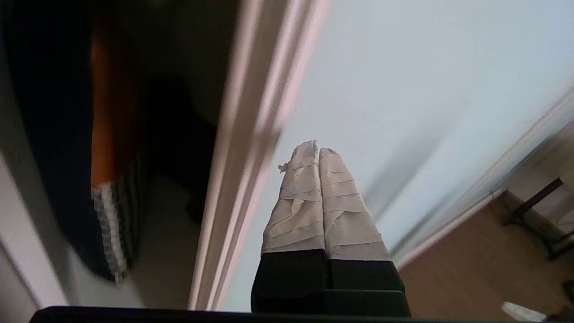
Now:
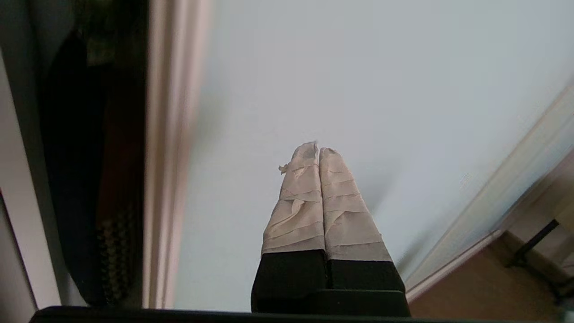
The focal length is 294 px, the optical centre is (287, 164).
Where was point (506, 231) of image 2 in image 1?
[506, 191]
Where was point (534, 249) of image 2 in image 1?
[532, 208]
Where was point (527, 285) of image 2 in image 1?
[522, 242]
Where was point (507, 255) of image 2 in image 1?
[505, 214]
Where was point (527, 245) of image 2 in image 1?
[526, 204]
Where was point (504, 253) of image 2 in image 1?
[502, 212]
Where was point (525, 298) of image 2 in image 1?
[519, 255]
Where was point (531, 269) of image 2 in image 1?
[527, 227]
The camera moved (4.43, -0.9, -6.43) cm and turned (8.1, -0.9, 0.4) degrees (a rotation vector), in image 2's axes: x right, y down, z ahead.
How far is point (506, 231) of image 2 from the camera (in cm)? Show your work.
Same point in image 1: (506, 191)
Lens distortion: small
Corrected for the turn = (506, 191) rotated by (-8.1, 0.9, -0.4) degrees = (519, 233)
Shift in x = 519 - 506 = 13 px
Pixels from centre = 519 - 287 = 232 px
Depth = (focal length * move right - pixels from centre * move ahead) / shift = (294 * 4.43 - 232 * (-6.43)) / 13 = (1302.42 - (-1491.76)) / 13 = 2794.18 / 13 = 214.9 cm
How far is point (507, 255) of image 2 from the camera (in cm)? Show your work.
Same point in image 1: (505, 214)
Lens distortion: small
Corrected for the turn = (505, 214) rotated by (-8.1, 0.9, -0.4) degrees = (521, 257)
Shift in x = 521 - 507 = 14 px
Pixels from centre = 521 - 287 = 234 px
Depth = (focal length * move right - pixels from centre * move ahead) / shift = (294 * 4.43 - 234 * (-6.43)) / 14 = (1302.42 - (-1504.62)) / 14 = 2807.04 / 14 = 200.5 cm
